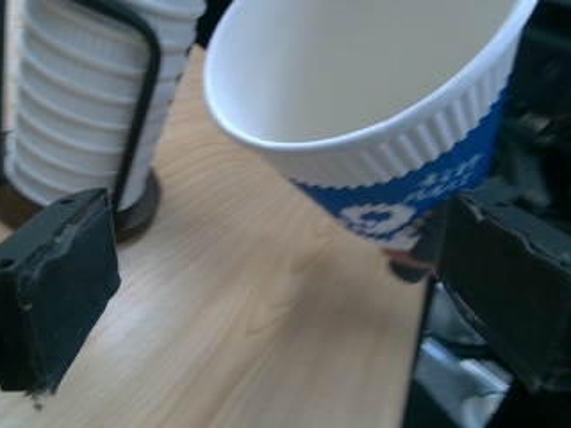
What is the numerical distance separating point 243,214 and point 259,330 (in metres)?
0.104

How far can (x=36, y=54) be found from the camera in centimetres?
16.1

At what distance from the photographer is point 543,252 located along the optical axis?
0.211ft

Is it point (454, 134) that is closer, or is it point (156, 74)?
point (454, 134)

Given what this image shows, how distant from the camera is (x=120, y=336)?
0.183 m

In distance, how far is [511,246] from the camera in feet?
0.230

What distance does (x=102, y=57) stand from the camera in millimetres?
159

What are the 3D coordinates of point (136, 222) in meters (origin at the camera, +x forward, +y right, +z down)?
(0.228, -0.091, 0.005)

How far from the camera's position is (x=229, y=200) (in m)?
0.311

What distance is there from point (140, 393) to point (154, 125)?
0.435ft

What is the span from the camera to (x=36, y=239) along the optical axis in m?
0.071

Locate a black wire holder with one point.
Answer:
(143, 107)

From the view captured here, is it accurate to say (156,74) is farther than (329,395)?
No

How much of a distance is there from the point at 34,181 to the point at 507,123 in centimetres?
23.2

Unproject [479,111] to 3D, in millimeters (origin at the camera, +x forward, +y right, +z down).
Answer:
(97, 47, -25)

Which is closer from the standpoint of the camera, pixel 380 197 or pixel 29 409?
pixel 380 197

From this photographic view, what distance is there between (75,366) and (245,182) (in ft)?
0.690

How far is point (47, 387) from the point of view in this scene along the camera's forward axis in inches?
2.71
